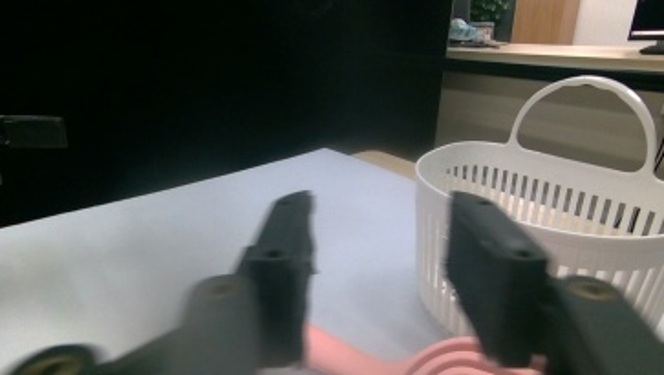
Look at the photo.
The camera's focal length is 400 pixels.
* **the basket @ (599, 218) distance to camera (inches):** 10
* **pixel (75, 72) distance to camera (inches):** 43
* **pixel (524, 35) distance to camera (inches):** 150
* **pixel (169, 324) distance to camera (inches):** 11
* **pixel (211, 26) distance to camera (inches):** 51
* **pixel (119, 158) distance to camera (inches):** 48
